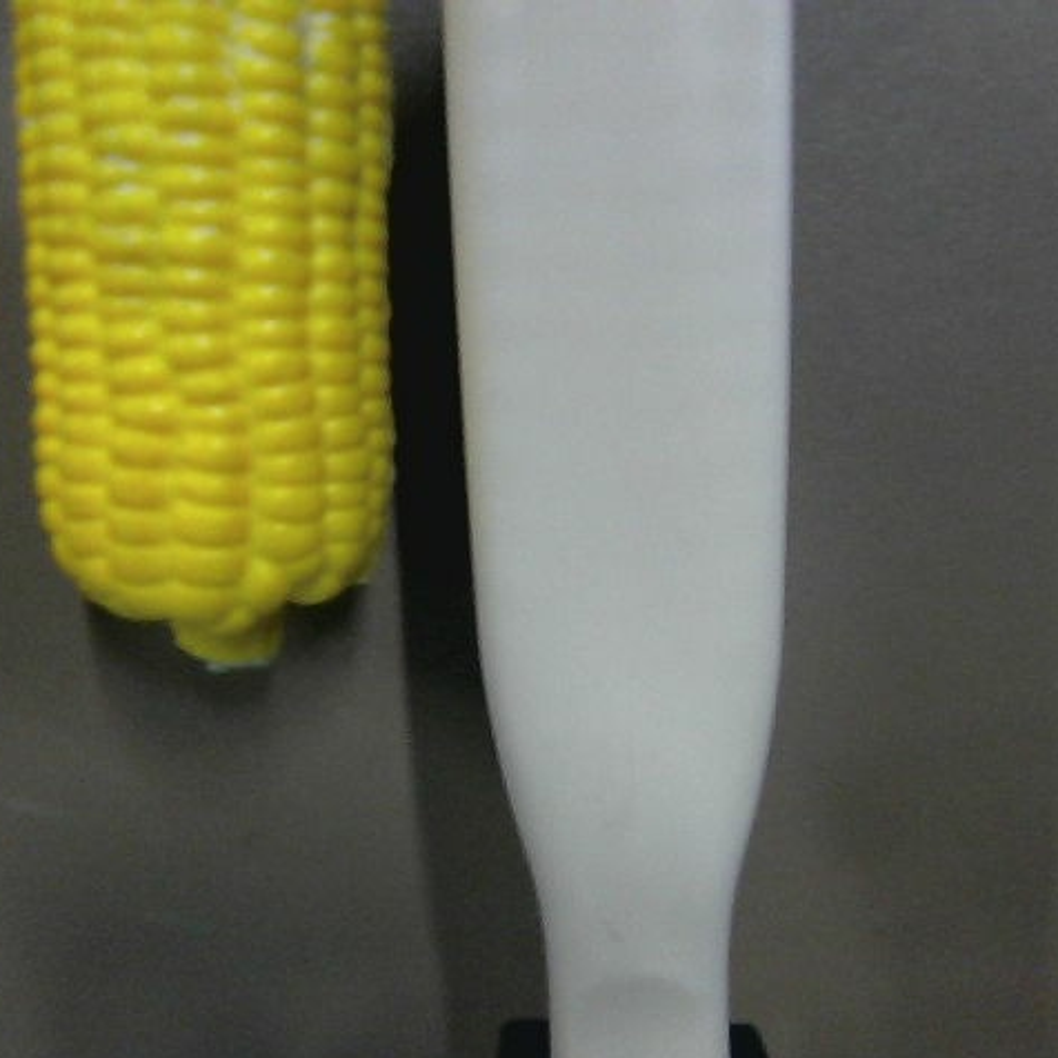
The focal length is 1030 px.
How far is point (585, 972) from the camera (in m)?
0.121
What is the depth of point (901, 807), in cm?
19.4
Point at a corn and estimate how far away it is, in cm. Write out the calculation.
Location: (203, 138)
Opposite edges: (31, 332), (385, 330)
Size in the image = sqrt((385 - 31)^2 + (332 - 330)^2) = 354 px
Physical size ≈ 4.6 cm
Distance from the camera = focal length * physical size / size in the image = 1030 * 4.6 / 354 = 13.4 cm
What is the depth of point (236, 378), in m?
0.130
